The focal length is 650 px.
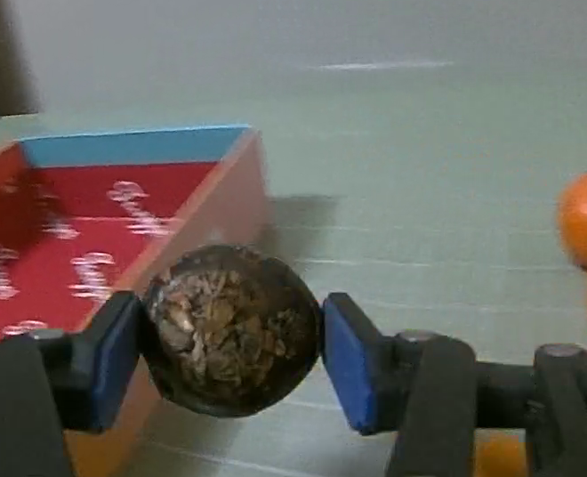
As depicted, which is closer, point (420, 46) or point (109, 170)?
point (109, 170)

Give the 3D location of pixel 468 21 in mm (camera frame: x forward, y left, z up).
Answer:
(558, -159, 189)

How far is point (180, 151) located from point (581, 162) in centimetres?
25.0

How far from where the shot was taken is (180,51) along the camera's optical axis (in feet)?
2.252

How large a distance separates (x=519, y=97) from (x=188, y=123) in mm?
304

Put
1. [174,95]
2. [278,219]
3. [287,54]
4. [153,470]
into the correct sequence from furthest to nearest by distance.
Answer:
1. [174,95]
2. [287,54]
3. [278,219]
4. [153,470]

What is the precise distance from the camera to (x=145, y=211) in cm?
41.3

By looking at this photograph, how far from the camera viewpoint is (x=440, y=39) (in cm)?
57.6

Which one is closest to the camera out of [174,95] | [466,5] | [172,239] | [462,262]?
[172,239]

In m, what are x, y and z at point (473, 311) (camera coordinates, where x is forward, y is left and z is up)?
(0.285, -0.079, -0.033)

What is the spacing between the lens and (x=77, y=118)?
689 mm

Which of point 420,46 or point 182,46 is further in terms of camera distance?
point 182,46

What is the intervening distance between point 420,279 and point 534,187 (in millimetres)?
114

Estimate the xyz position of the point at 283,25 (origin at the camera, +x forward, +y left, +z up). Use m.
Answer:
(0.627, 0.008, 0.208)

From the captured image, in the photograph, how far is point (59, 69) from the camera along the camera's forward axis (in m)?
0.764

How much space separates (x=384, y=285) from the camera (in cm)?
31.8

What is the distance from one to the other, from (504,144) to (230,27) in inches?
13.17

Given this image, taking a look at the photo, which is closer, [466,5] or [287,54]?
[466,5]

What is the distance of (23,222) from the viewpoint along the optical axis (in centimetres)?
41.5

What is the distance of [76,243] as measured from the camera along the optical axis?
1.305 ft

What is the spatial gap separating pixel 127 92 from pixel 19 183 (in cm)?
35.3

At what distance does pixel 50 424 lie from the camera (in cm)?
7.2

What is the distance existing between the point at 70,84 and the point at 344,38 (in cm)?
35.9
